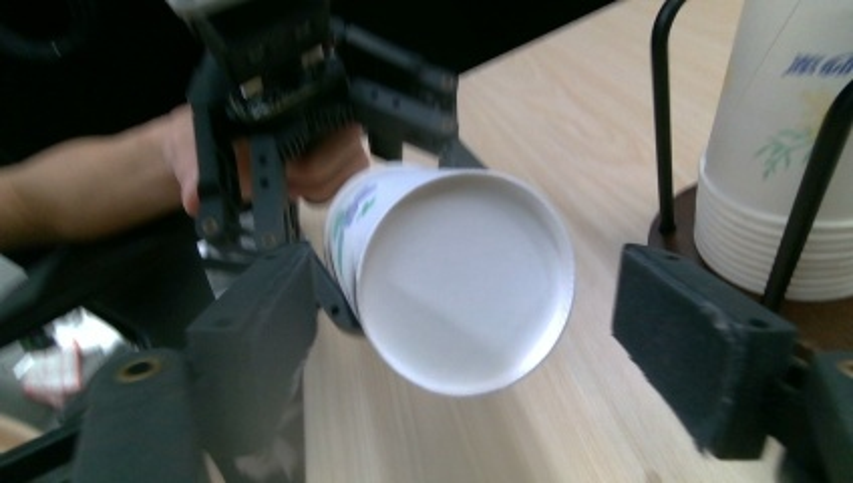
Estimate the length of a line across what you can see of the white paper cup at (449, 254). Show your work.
Actual span ~ 5.2 cm
Edges: (449, 170), (449, 395)
Span in the image = 395 - 170 = 225 px
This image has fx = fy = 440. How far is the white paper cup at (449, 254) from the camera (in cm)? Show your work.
Depth = focal length * actual span / span in the image = 440 * 5.2 / 225 = 10.2 cm
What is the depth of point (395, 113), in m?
0.18
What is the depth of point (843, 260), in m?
0.16
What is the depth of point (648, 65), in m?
0.36
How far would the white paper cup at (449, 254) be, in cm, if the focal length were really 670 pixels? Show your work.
Depth = focal length * actual span / span in the image = 670 * 5.2 / 225 = 15.5 cm
